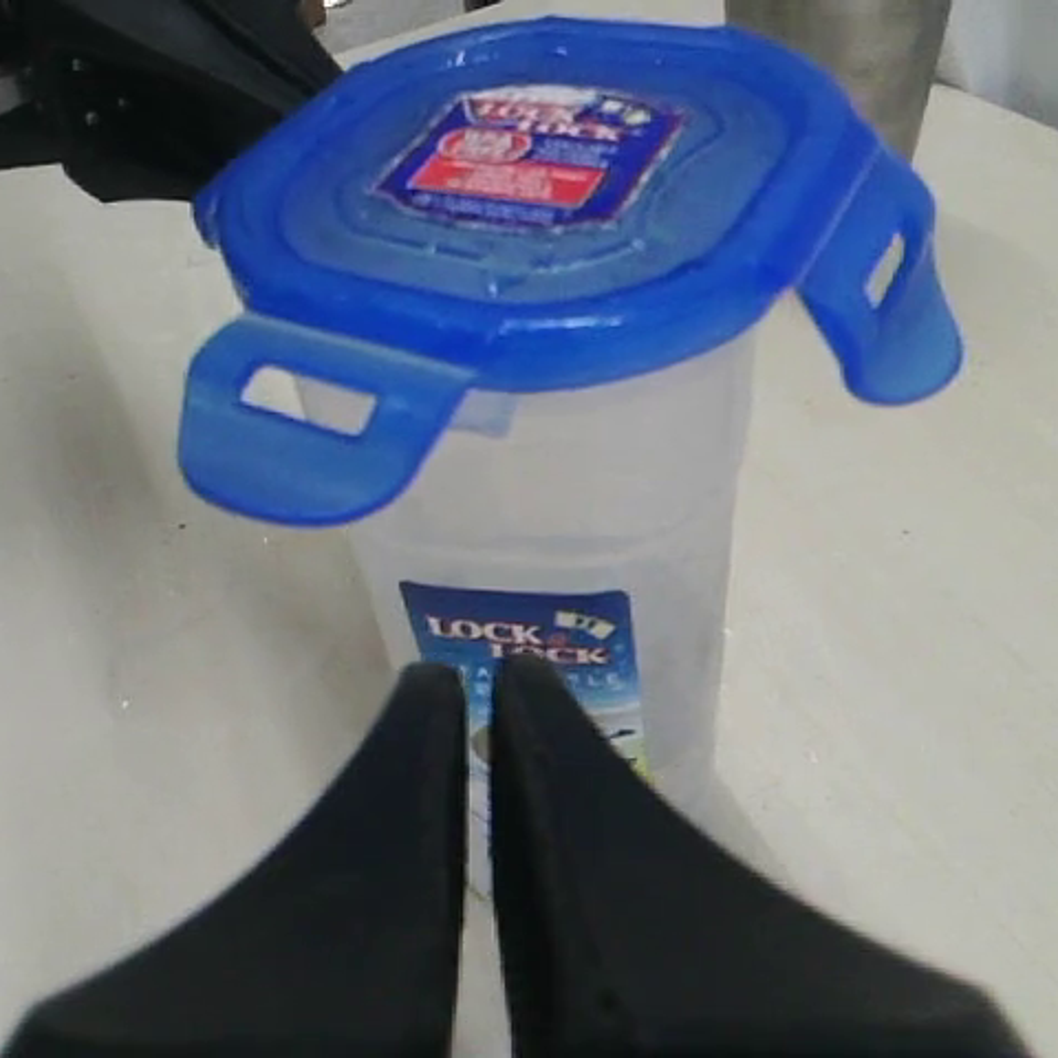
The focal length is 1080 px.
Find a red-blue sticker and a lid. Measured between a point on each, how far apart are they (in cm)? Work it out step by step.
Red-blue sticker: pixel (519, 155), depth ≈ 15.6 cm
Lid: pixel (554, 203), depth ≈ 14.6 cm
Offset in the image plane ≈ 1.0 cm
Depth offset = 15.6 − 14.6 = 1.0 cm
Total distance = √(offset in the image plane² + depth offset²) = √(1.0² + 1.0²) = 1.4 cm
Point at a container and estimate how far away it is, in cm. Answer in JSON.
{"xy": [510, 252], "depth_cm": 13.9}
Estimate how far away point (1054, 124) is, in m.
0.509
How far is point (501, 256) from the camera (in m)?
0.138
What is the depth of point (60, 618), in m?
0.354
